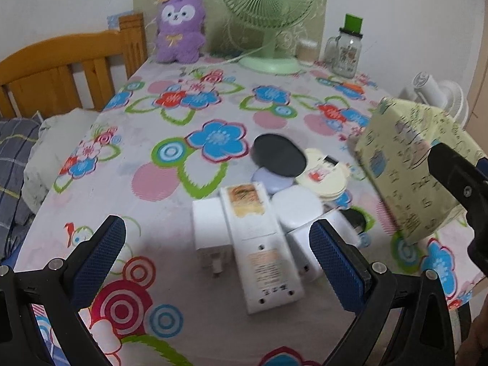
> How wide should I open the fingers to get around the plain white power adapter at (212, 241) (centimeters)?
2.6 centimeters
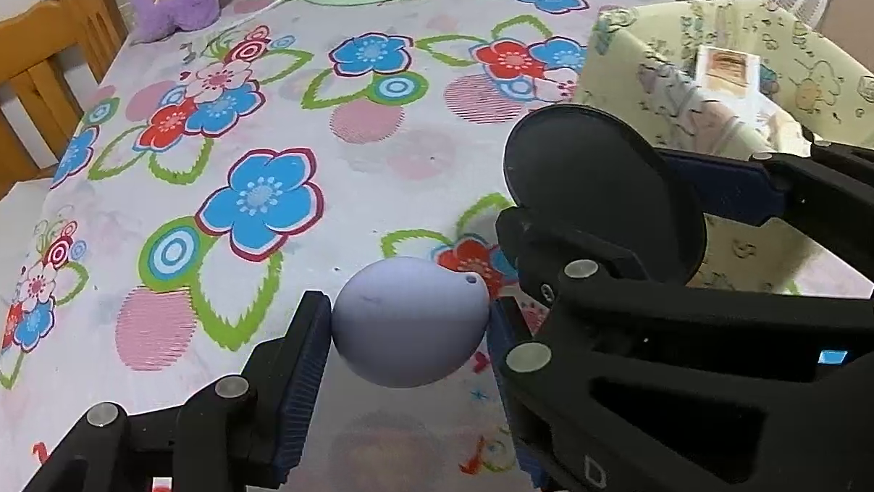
> How wide should I open the fingers to get around the small lilac oval case at (410, 321) (centimeters)?
4.0 centimeters
